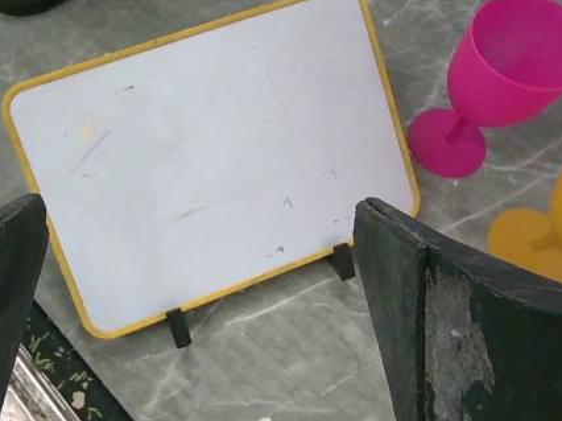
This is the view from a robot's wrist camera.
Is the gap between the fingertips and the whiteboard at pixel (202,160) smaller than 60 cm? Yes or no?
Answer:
yes
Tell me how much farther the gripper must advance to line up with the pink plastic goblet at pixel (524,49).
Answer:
The pink plastic goblet at pixel (524,49): 22.9 cm.
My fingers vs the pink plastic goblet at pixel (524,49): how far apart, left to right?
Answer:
Estimate: 23.9 cm to the right.
